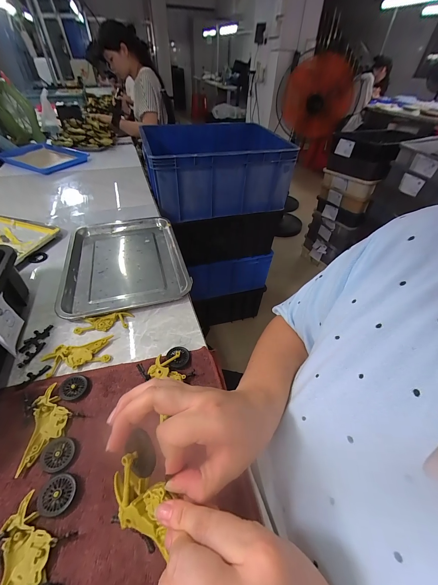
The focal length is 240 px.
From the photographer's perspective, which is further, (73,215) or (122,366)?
(73,215)

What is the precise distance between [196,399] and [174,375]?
0.607 feet

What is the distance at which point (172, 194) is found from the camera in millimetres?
852

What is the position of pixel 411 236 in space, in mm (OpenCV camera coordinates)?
(170, -49, 214)

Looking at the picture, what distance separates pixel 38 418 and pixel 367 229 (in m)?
1.661

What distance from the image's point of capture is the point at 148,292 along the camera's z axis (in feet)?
1.725

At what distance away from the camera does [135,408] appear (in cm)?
18.4

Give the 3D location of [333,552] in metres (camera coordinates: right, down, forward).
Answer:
(0.085, 0.194, 0.180)

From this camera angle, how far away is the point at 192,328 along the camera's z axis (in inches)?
18.07

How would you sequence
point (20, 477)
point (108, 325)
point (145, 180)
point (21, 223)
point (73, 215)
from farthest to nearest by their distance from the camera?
point (145, 180) → point (73, 215) → point (21, 223) → point (108, 325) → point (20, 477)

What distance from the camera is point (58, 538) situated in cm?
24.5

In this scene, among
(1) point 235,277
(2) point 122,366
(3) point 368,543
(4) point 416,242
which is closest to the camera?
(3) point 368,543

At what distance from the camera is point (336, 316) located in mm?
254

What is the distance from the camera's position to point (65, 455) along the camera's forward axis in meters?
0.297

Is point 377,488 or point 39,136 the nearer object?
point 377,488

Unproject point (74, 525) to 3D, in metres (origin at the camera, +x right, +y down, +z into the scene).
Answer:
(-0.154, 0.248, 0.257)

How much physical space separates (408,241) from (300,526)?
0.264m

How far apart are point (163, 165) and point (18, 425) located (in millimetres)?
743

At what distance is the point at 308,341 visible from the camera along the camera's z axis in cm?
31.0

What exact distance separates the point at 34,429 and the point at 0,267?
0.935ft

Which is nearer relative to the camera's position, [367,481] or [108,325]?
[367,481]

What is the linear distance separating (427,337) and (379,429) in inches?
3.02

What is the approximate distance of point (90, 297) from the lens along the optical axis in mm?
508
